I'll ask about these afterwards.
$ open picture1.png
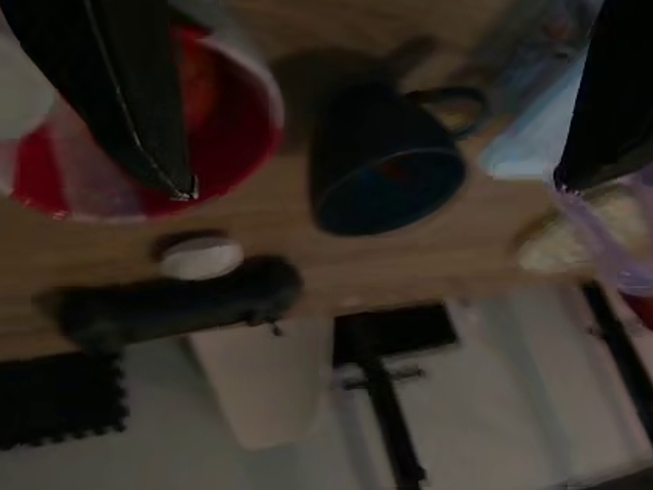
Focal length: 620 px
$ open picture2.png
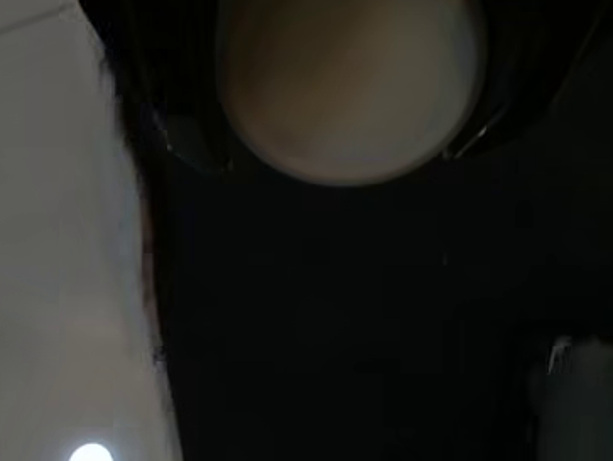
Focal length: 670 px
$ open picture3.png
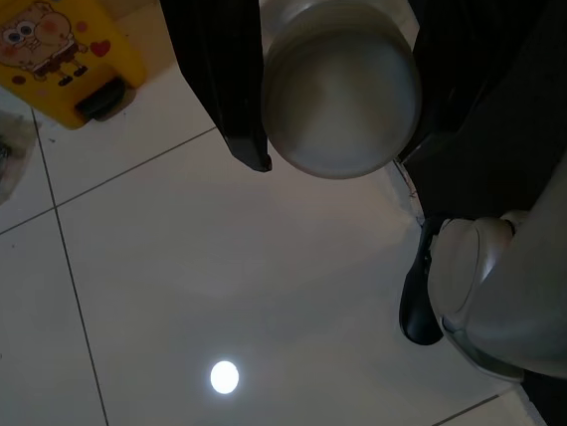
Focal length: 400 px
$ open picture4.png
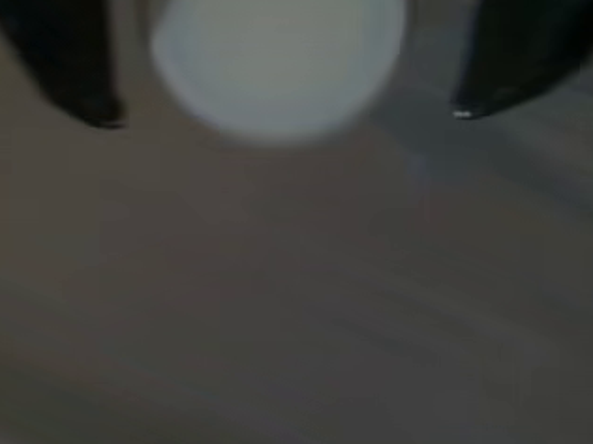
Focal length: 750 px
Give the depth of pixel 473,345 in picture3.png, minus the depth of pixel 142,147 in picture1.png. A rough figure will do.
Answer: 7 in.
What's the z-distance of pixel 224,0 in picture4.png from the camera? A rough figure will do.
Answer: 3 in.
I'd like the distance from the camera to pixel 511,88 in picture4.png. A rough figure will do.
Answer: 4 in.
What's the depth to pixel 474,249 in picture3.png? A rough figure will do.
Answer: 10 in.
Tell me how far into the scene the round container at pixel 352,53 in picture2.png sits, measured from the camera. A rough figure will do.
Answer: 3 in.
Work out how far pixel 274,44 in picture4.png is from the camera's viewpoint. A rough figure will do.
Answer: 3 in.
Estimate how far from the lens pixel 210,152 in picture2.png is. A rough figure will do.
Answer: 4 in.
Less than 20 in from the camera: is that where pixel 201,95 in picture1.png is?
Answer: Yes.
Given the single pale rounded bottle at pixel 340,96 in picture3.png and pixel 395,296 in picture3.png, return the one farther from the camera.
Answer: Pixel 395,296 in picture3.png.
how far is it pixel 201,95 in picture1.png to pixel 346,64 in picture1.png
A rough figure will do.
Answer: 3 in.
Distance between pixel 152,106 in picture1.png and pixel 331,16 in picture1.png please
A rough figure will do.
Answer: 10 in.
